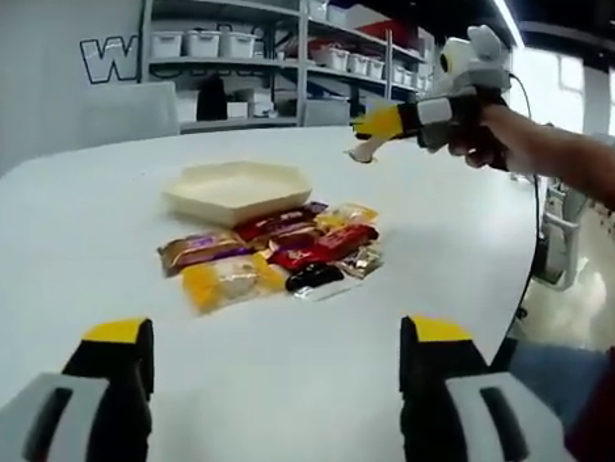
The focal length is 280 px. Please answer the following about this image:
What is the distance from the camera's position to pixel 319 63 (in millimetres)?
2651

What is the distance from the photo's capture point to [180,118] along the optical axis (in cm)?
211.6

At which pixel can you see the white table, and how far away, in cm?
(46, 264), 19.4 cm

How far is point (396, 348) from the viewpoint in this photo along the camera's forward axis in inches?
6.83

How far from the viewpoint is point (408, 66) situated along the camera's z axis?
12.782ft

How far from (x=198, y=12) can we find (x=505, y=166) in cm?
274.9

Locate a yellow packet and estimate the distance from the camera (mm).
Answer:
(230, 281), 206 mm

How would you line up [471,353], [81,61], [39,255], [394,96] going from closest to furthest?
[471,353], [39,255], [81,61], [394,96]

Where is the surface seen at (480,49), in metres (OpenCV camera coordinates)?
(0.186, -0.174, 0.196)

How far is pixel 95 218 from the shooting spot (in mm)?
302

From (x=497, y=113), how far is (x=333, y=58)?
9.472 ft

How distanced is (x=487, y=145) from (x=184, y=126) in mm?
2210

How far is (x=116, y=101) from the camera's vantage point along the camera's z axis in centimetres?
84.7

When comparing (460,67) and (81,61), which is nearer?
(460,67)

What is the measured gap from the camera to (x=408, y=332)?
0.10 m

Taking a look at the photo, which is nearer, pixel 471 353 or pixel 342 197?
pixel 471 353

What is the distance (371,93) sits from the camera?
3.49m

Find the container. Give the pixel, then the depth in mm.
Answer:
[238, 189], 424 mm

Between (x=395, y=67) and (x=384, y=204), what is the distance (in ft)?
12.72

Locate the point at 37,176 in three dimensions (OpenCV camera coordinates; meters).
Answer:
(-0.716, -0.121, 0.461)
